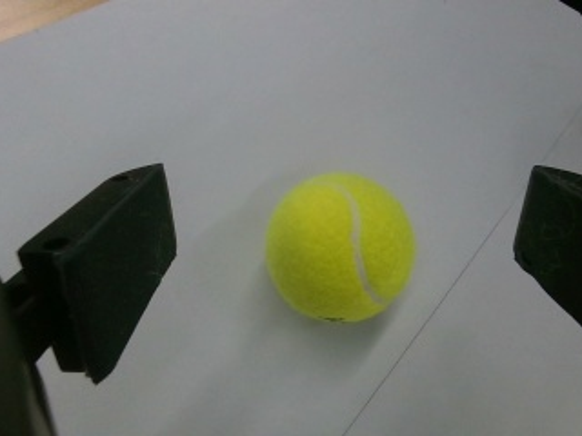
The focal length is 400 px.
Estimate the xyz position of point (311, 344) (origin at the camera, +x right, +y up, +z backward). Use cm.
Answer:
(1.0, -6.1, -18.9)

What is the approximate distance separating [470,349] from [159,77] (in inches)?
9.64

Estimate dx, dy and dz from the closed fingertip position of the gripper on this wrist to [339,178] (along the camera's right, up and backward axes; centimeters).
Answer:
(0.8, 1.2, -5.8)

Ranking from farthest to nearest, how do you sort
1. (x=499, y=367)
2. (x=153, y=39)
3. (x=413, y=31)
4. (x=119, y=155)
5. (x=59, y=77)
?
(x=413, y=31) → (x=153, y=39) → (x=59, y=77) → (x=119, y=155) → (x=499, y=367)

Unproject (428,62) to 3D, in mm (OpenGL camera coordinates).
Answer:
(107, 121, -300)

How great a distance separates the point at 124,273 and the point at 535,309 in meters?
0.219

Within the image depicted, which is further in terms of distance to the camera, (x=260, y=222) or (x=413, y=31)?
(x=413, y=31)

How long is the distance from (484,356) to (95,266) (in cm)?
19.3

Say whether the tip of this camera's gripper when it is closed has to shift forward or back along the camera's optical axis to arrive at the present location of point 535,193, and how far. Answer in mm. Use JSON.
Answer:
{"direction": "back", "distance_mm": 23}

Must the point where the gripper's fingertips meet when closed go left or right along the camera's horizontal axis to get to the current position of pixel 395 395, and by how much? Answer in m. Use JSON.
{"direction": "right", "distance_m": 0.036}

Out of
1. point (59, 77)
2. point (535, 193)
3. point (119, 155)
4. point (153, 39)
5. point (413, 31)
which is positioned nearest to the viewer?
point (535, 193)

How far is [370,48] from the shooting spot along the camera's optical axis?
0.299 meters

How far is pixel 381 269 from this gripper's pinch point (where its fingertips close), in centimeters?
5.5

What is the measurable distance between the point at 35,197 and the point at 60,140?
37 mm

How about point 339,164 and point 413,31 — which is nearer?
point 339,164

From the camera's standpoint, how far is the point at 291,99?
26.3 centimetres

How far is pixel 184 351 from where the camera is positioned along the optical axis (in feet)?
0.596

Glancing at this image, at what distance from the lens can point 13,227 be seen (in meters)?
0.201

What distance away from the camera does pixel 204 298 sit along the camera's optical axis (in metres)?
0.194

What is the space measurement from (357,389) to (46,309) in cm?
14.9

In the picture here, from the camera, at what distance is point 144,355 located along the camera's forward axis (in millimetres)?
179

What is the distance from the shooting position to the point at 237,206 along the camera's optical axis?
0.721 ft

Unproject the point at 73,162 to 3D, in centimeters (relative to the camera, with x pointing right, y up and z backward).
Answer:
(-11.7, 3.0, -22.2)

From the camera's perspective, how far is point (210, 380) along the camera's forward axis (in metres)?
0.177

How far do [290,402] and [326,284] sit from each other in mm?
64

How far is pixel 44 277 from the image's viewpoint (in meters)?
0.065
